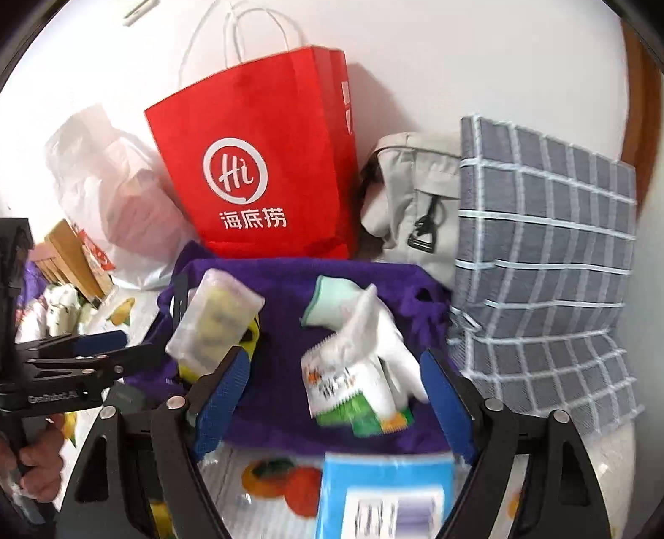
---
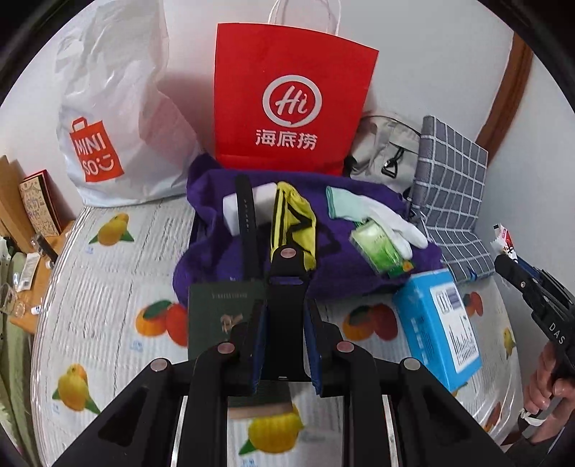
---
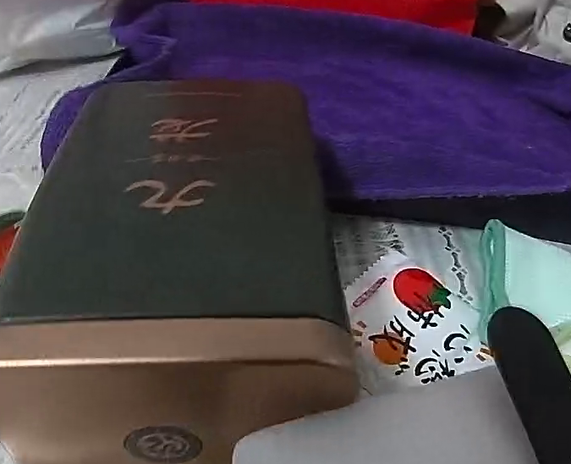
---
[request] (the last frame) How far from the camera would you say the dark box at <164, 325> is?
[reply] Approximately 93 millimeters.
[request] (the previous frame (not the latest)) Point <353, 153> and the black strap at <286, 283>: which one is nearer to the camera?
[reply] the black strap at <286, 283>
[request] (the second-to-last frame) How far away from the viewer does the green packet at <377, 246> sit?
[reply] Maybe 292 millimeters.
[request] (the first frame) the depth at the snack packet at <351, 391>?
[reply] About 187 millimeters from the camera.
